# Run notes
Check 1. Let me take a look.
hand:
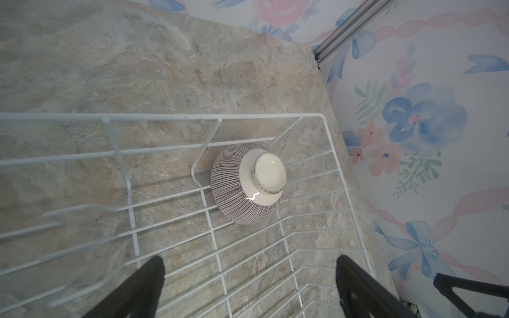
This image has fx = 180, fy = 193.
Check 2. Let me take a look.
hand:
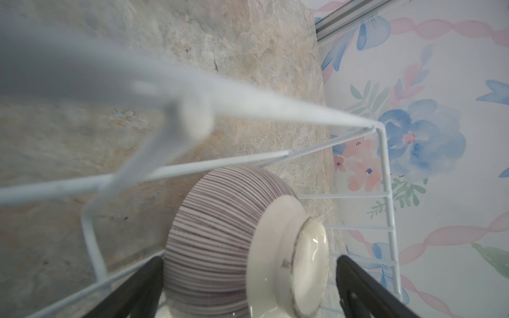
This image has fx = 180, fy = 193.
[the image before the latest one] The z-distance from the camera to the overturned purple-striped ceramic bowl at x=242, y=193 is 20.5 centimetres.
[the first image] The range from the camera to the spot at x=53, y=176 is 17.8 centimetres.
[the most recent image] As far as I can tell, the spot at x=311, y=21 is 37.4 centimetres from the camera.
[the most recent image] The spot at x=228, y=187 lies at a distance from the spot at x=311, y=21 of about 42.6 centimetres.
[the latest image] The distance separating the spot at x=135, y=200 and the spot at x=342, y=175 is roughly 48.4 centimetres.
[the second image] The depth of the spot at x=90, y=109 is 10.0 centimetres.
